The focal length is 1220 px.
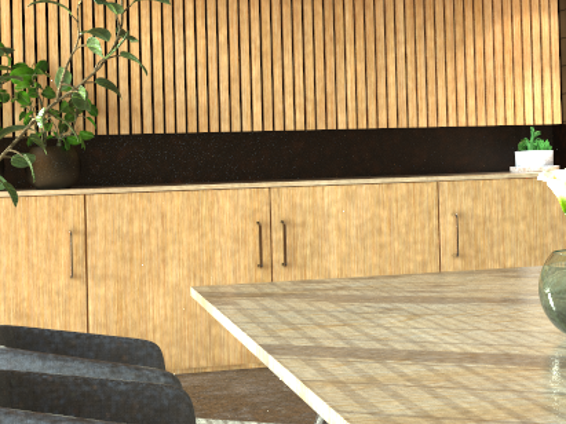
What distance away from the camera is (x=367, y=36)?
362 inches

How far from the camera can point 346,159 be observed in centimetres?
942

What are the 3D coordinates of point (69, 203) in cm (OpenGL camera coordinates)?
(-140, 7, -825)

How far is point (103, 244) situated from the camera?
8.31 meters

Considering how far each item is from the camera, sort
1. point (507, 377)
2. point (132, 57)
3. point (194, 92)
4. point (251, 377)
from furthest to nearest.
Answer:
point (194, 92)
point (251, 377)
point (132, 57)
point (507, 377)

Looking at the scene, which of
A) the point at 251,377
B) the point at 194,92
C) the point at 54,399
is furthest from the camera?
the point at 194,92

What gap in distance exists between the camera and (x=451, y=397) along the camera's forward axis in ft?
8.80

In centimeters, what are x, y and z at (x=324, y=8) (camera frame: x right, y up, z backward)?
(31, 153, -915)

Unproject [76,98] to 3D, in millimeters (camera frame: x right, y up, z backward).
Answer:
(-1059, 590, -6406)

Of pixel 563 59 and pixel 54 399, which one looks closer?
pixel 54 399

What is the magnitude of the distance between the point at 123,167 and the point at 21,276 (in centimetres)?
127

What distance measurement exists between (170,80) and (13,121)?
115 cm

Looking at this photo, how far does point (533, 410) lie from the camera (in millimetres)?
2503

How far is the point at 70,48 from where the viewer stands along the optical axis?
9.00 m

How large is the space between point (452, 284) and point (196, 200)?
3770 mm

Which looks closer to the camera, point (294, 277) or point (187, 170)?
point (294, 277)

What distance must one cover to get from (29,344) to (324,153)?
5.33m

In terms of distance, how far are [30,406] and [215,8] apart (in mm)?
5946

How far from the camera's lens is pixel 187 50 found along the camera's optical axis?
8.95 metres

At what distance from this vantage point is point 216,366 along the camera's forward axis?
8.51 metres

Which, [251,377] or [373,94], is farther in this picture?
[373,94]

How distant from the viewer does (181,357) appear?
8.43m

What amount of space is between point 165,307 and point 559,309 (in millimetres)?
5311
